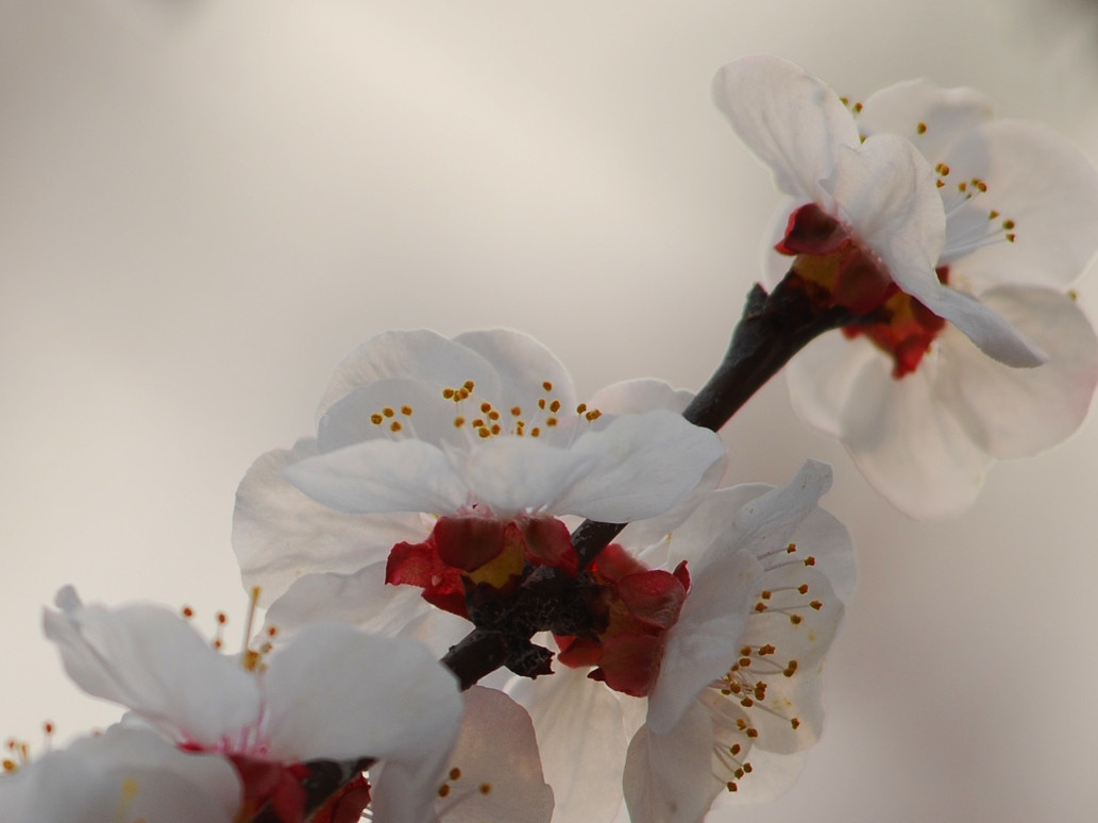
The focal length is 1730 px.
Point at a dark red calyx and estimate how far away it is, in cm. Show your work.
Location: (478, 557)
Edge pixels: (387, 574), (571, 538)
Size in the image = √((571 − 387)² + (574 − 538)²) = 187 px
True size ≈ 1.1 cm
Distance from the camera = focal length × true size ÷ size in the image = 1730 × 1.1 ÷ 187 = 10.2 cm
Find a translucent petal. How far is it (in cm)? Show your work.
Location: (154, 670)
Edge pixels: (43, 612), (253, 722)
Size in the image = √((253 − 43)² + (722 − 612)²) = 237 px
True size ≈ 1.1 cm
Distance from the camera = focal length × true size ÷ size in the image = 1730 × 1.1 ÷ 237 = 8.0 cm
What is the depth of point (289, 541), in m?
0.105
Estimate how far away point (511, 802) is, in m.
0.100
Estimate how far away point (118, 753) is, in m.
0.080
